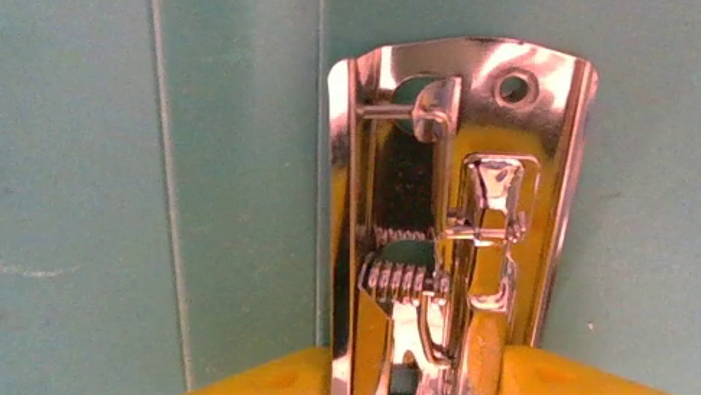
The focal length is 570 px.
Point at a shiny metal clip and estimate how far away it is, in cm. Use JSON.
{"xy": [457, 135], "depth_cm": 8.1}
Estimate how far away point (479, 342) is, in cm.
8.7
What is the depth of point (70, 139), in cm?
8.1
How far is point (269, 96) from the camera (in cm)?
8.0
